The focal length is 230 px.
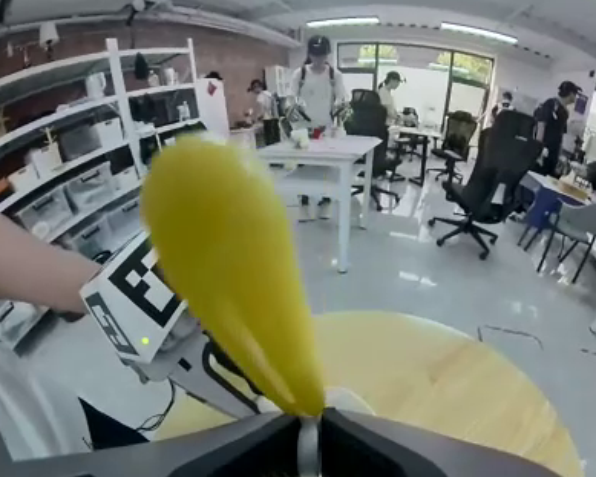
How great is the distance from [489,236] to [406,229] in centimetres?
85.8

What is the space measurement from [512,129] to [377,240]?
1.303 m

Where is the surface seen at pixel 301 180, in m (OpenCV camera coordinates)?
(0.017, -0.382, 1.547)

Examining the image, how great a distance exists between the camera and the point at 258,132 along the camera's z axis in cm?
424.7

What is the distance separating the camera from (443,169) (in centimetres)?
336.2

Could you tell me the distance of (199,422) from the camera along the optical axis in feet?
0.804

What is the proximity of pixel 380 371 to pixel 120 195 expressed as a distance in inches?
101.14

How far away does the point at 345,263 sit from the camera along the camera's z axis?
162.2 centimetres

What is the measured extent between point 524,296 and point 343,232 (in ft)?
4.800

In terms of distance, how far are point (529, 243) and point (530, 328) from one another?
43.09 inches

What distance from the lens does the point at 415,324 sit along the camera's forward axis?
13.08 inches

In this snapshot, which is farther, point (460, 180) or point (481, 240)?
point (460, 180)

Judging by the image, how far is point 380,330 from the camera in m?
0.331

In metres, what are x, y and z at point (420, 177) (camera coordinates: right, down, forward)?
(1.689, -0.927, 3.071)

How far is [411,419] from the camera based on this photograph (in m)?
0.205

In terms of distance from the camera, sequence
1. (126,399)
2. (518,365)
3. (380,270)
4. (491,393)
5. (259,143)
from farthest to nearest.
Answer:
(259,143) > (380,270) > (126,399) > (518,365) > (491,393)

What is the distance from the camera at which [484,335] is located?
104.1 centimetres

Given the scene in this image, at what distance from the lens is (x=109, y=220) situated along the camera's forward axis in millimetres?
2014

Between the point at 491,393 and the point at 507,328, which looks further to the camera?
the point at 507,328

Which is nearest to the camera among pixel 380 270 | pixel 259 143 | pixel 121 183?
pixel 380 270

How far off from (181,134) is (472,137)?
4.398 meters

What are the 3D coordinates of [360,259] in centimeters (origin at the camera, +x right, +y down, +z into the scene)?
(48.4, 15.6, 175.2)

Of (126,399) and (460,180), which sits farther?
(460,180)
